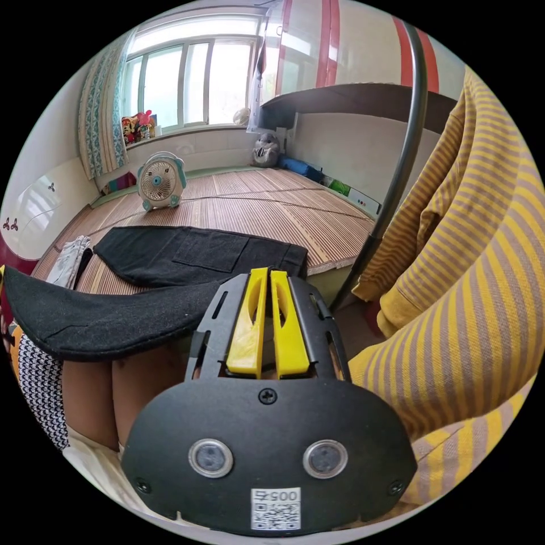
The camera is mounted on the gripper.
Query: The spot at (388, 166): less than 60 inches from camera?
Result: yes
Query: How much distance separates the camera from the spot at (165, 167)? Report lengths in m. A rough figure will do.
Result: 0.72 metres
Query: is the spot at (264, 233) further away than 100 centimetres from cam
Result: no
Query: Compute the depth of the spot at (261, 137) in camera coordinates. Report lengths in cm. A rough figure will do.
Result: 157 centimetres
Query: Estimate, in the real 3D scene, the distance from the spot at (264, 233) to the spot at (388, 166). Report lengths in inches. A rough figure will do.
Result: 45 inches
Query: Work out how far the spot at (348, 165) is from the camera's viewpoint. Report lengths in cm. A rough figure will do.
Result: 120 centimetres
